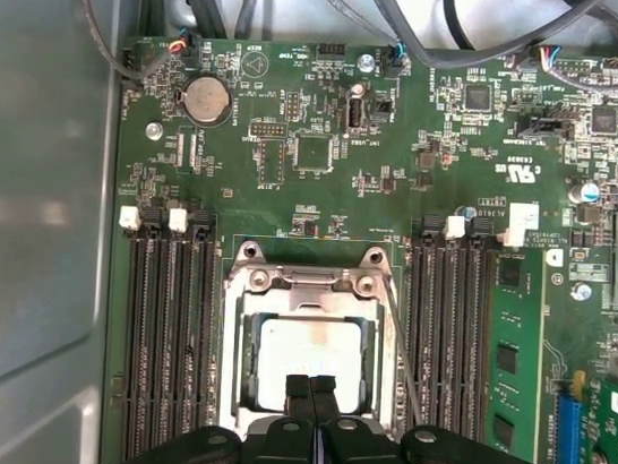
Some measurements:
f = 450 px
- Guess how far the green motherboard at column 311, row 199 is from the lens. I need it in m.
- Estimated at 0.202 metres.
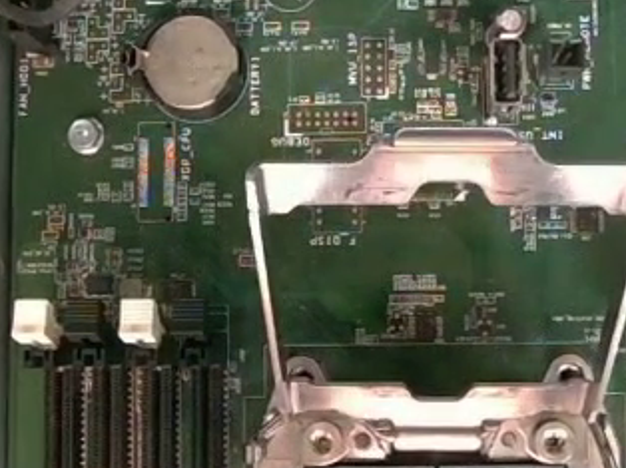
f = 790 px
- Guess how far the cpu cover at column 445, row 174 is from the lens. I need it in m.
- Estimated at 0.161 metres.
